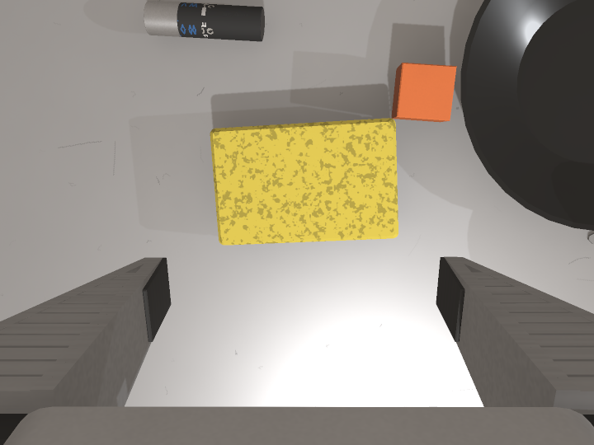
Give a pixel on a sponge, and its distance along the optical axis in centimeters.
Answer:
(306, 182), 28.8 centimeters

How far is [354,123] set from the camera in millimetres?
281

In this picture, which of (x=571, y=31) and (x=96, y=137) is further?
(x=96, y=137)

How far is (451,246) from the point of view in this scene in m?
0.313

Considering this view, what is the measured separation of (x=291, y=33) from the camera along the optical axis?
0.300 metres

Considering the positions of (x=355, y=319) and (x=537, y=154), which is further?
(x=355, y=319)

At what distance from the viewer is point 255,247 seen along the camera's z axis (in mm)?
322

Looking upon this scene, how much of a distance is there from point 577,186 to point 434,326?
0.378 ft

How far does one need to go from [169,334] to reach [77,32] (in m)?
0.193

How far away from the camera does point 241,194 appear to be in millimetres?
292

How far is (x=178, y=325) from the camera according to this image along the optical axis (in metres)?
0.334

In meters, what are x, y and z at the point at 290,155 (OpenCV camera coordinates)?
(-0.003, -0.037, 0.286)

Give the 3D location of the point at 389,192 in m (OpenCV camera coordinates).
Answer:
(0.051, -0.017, 0.286)

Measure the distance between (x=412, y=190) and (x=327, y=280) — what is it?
0.248ft

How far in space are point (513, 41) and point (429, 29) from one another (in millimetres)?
46

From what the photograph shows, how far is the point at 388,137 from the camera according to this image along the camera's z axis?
0.281m

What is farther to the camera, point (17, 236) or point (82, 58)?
point (17, 236)

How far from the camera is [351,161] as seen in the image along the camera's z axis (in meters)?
0.285

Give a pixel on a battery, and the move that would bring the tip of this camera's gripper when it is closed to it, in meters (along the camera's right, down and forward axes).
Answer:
(205, 21), offset (-0.052, -0.125, 0.151)

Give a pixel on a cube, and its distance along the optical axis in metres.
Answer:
[423, 92], 0.273 metres
